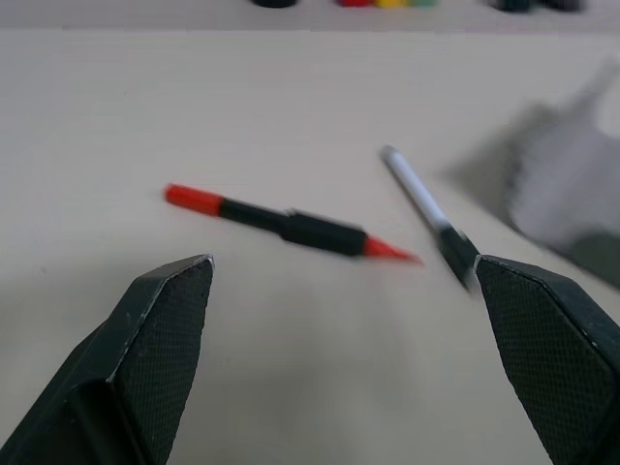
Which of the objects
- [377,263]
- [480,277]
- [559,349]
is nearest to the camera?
[559,349]

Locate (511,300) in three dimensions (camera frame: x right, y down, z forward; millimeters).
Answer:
(45, 15, 84)

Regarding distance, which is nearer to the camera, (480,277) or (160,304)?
(160,304)

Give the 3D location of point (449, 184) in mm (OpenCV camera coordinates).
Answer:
(83, -29, 226)

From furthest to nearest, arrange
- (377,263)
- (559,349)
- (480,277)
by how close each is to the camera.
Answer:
(377,263)
(480,277)
(559,349)

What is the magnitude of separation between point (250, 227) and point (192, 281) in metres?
0.11

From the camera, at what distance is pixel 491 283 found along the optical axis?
0.307ft

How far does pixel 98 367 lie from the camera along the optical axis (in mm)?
57

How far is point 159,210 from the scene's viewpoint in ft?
0.65

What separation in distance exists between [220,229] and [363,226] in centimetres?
7.4

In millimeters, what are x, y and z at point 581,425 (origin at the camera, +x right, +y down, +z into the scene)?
(45, 32, 62)

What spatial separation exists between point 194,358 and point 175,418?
1.4 cm

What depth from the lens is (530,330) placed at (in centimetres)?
7.7

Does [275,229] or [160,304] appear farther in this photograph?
[275,229]

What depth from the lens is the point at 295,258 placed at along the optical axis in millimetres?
184

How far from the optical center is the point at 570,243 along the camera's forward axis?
201mm

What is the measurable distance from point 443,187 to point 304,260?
0.10 meters

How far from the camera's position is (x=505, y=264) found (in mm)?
88

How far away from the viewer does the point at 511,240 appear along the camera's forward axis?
20.1 centimetres

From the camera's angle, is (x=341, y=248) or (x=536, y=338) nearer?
(x=536, y=338)

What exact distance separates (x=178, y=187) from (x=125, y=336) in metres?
0.15

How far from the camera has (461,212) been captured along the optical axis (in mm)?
211
